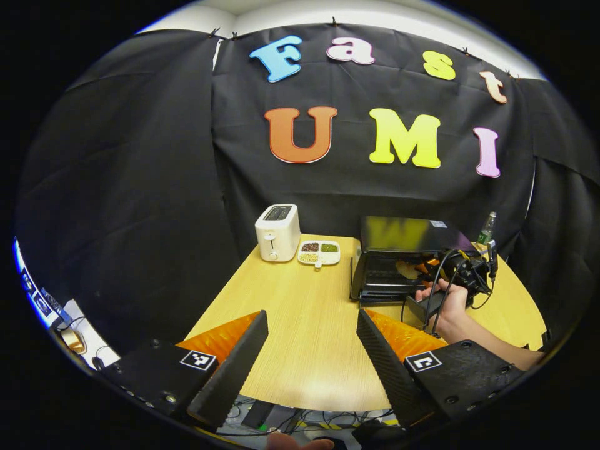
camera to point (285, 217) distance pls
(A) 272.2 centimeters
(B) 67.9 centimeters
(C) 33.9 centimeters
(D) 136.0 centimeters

(B) 67.9 centimeters

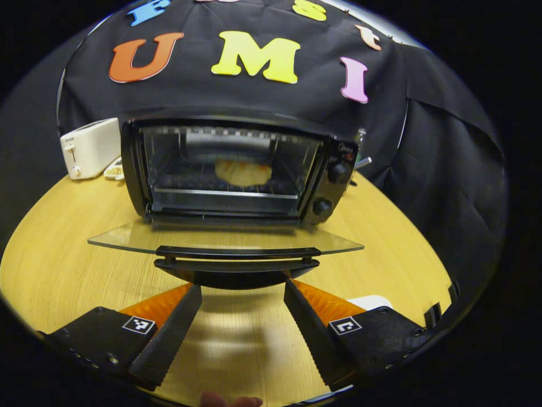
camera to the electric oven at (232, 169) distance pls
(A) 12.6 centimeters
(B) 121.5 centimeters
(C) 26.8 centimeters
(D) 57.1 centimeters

(C) 26.8 centimeters

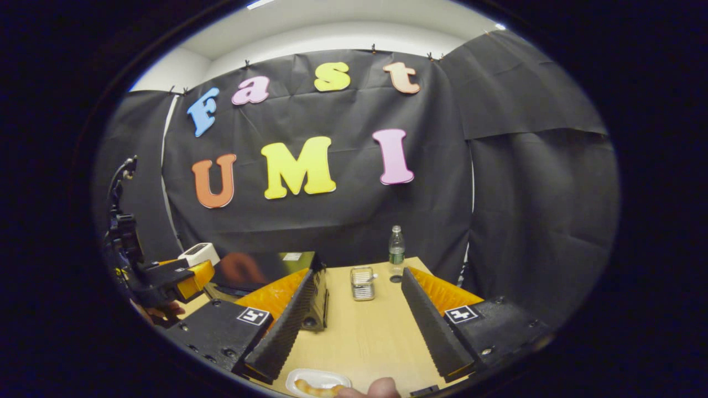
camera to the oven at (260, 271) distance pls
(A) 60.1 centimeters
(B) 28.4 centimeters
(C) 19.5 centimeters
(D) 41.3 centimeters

(D) 41.3 centimeters

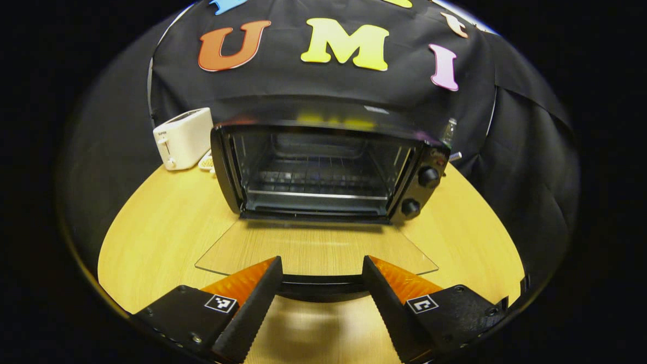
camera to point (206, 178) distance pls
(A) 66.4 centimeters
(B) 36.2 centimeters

(B) 36.2 centimeters

